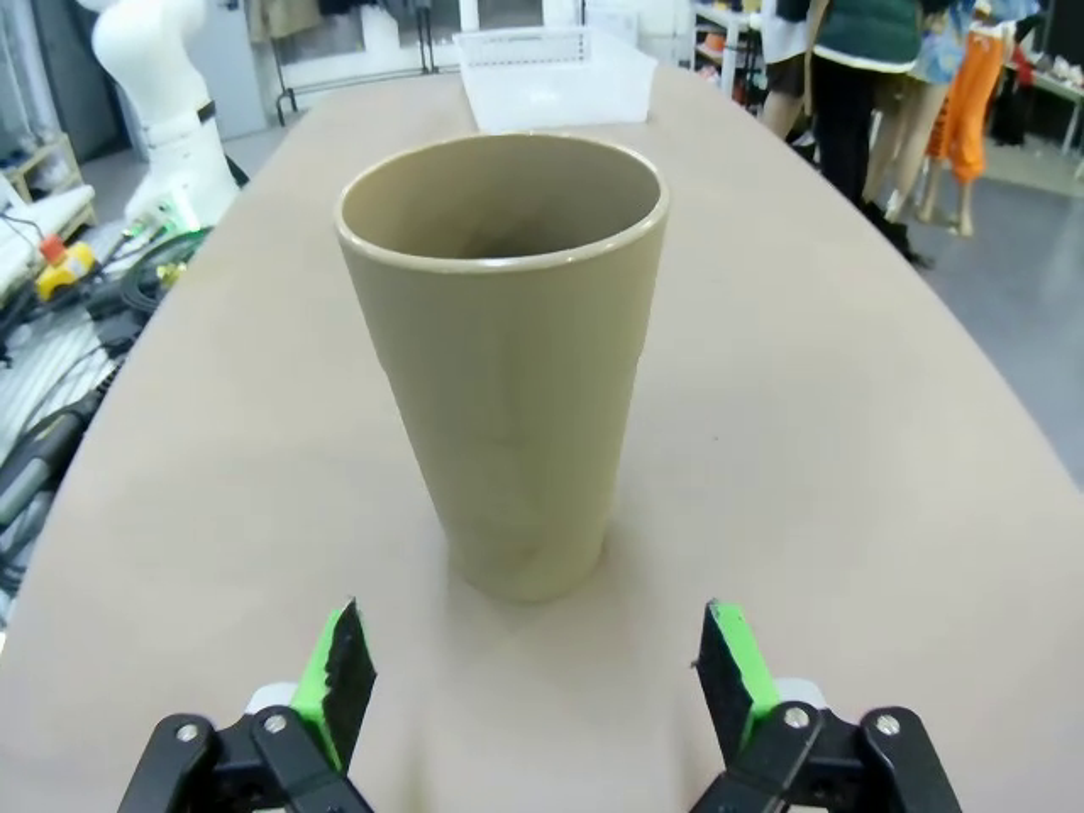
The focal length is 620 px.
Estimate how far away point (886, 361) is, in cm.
33.9
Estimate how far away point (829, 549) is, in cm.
25.0
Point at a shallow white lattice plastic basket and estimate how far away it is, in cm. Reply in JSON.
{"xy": [529, 77], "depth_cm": 57.7}
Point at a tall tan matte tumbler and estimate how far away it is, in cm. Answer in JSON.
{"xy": [525, 275], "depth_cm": 12.6}
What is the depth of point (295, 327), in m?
0.374
